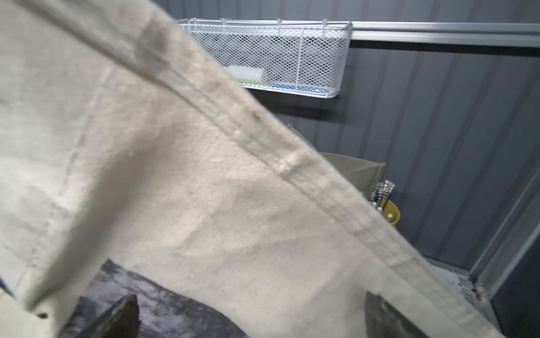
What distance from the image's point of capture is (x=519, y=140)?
1.494 ft

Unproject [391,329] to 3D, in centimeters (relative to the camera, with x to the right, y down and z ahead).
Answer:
(4.0, 5.0, 7.9)

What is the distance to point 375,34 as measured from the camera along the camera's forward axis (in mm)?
460

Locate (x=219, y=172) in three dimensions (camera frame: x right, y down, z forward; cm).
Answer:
(-2.1, 0.1, 9.2)

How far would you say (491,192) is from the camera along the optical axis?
1.655 feet

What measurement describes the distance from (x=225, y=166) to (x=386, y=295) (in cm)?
8.8

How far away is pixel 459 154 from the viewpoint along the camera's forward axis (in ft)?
1.638

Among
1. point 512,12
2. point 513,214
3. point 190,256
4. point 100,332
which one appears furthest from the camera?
point 513,214

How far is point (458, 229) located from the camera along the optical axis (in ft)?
1.836

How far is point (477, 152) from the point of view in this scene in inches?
19.18

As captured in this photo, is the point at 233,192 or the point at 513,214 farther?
the point at 513,214

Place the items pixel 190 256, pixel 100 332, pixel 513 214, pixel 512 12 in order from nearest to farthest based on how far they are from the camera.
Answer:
1. pixel 100 332
2. pixel 190 256
3. pixel 512 12
4. pixel 513 214

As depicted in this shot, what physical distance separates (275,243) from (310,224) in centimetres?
1.8

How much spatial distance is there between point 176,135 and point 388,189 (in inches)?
18.98

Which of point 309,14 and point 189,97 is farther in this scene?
point 309,14

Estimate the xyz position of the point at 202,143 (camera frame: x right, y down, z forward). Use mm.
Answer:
(-26, -9, 87)

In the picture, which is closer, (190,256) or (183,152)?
(183,152)

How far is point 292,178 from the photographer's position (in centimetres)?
8.9

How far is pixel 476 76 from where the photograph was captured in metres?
0.443

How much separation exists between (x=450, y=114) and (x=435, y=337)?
49.2 centimetres

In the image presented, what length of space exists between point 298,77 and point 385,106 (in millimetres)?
201

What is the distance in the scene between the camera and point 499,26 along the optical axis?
0.399 metres

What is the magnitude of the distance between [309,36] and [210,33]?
8.62 inches
